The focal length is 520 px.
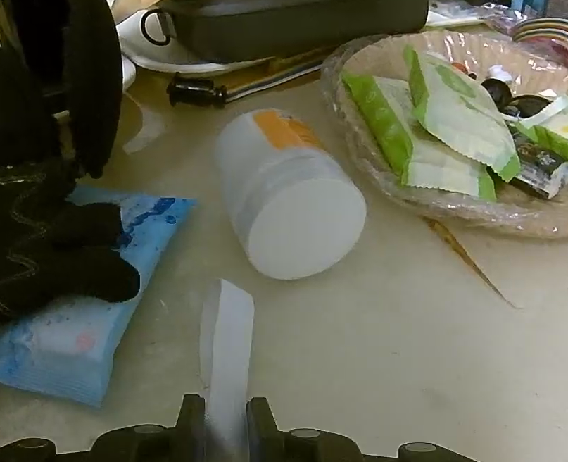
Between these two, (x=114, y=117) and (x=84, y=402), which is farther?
(x=114, y=117)

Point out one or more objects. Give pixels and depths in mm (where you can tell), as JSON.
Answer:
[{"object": "white bottle", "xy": [289, 203], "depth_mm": 212}, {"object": "blue tissue pack", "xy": [85, 344], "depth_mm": 184}, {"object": "pale translucent strip", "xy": [226, 329]}]

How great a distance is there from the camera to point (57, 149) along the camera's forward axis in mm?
236

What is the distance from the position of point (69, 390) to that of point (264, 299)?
90 millimetres

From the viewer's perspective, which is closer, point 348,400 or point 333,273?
point 348,400

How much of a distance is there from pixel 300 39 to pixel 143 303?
0.227 metres

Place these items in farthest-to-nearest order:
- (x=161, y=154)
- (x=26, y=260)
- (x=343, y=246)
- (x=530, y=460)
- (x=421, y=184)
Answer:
(x=161, y=154)
(x=421, y=184)
(x=343, y=246)
(x=26, y=260)
(x=530, y=460)

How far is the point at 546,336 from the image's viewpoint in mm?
213

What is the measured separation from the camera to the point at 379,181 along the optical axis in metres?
0.270

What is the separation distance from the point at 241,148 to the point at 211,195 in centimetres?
5.8

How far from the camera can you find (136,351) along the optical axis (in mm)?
202

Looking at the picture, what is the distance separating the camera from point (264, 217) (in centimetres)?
21.2

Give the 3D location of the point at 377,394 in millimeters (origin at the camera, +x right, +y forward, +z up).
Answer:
(36, 191, -61)

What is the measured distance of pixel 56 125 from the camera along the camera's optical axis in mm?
231

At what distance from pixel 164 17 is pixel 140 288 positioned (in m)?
0.268

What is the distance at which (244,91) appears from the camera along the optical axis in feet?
1.194

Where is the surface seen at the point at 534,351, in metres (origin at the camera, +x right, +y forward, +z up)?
(0.110, 0.207, -0.049)

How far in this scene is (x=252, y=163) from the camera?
220 millimetres
